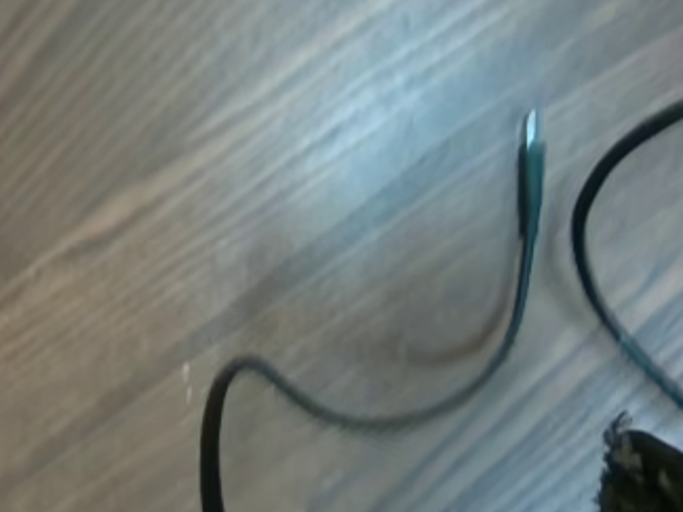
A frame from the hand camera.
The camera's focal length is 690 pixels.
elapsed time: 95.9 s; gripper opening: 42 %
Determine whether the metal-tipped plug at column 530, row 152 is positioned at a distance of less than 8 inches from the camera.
Nope
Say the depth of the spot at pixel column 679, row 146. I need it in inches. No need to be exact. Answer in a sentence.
That's 11 inches.
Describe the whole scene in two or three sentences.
A greyish-brown surface with diagonal wood grain fills the view, with a soft patch of light reflecting off it. A dark cable curves up from the bottom edge to a plug with a shiny metal tip, and another stretch of dark cable bends in from the right edge. A black object with a rough, ragged edge pokes into the bottom right corner.
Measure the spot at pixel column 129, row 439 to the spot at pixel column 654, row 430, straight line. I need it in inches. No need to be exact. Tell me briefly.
9 inches
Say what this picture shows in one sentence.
A dark cable with a metal-tipped plug lies on a wood-grained surface, with another stretch of dark cable at the right.
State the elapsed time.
95.9 s
